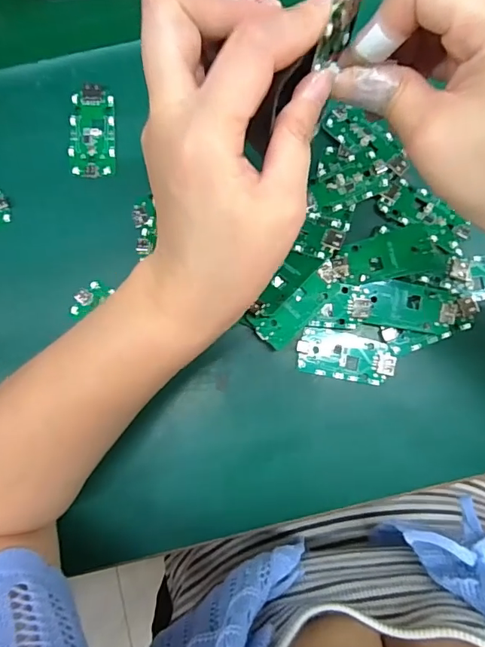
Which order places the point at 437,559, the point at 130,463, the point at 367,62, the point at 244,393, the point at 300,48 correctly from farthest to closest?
the point at 244,393
the point at 130,463
the point at 437,559
the point at 367,62
the point at 300,48

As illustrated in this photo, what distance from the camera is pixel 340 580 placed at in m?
0.262

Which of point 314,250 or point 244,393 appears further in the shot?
point 244,393

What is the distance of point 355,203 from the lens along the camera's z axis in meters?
0.320

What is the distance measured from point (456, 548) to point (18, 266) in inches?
12.44

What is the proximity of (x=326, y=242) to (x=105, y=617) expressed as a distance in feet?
3.265

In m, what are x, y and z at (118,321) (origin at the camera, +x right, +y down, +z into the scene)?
(-0.056, -0.002, 0.211)

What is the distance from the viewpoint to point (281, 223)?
178 millimetres

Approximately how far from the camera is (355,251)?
314 mm

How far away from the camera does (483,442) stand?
12.57 inches

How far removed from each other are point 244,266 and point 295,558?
18.9 cm

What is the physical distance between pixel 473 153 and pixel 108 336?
0.165 metres

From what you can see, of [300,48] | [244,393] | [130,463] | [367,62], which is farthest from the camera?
[244,393]

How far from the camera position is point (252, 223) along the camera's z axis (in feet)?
0.562

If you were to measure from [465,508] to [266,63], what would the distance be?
256 millimetres

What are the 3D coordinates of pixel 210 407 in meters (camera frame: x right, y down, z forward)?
(-0.023, 0.058, 0.331)

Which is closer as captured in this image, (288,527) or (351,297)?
(351,297)

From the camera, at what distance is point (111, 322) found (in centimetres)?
21.2

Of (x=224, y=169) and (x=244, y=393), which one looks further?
(x=244, y=393)

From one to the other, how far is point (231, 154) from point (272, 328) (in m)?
0.157

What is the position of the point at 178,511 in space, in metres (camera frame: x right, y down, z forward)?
(-0.043, 0.125, 0.314)

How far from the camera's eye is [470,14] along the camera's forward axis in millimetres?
156

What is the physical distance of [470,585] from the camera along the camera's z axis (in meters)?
0.224
